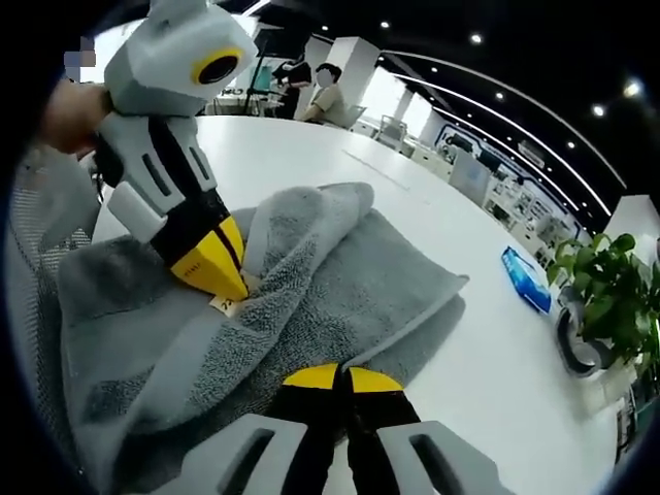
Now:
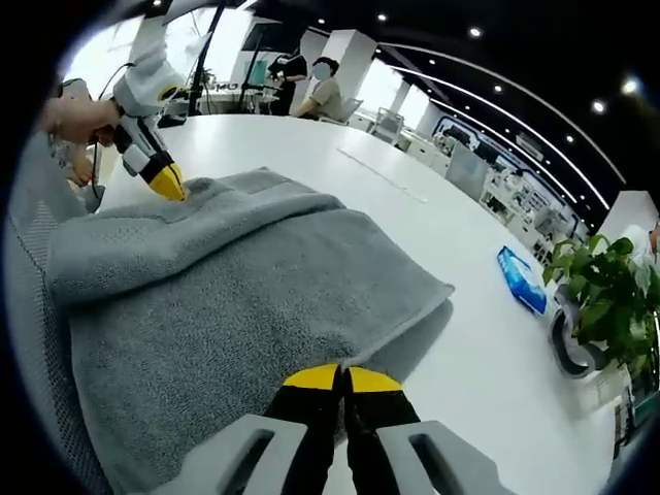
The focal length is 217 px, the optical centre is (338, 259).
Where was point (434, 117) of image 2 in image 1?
[437, 125]
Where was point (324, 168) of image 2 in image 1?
[331, 168]
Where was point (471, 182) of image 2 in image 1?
[474, 189]
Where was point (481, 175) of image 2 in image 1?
[483, 183]
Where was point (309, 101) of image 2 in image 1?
[313, 107]
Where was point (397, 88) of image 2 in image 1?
[400, 96]
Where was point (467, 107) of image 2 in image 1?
[469, 115]
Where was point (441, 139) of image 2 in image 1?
[444, 147]
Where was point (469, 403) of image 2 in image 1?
[484, 397]
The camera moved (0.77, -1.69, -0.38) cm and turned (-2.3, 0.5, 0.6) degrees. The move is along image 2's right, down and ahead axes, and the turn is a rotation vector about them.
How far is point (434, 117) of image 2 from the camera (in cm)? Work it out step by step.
Match in image 1: (437, 125)
Lens distortion: too large to triangulate
Estimated depth ≈ 464.8 cm
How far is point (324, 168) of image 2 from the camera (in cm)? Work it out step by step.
Match in image 1: (331, 168)
Lens distortion: too large to triangulate
Estimated depth ≈ 39.5 cm
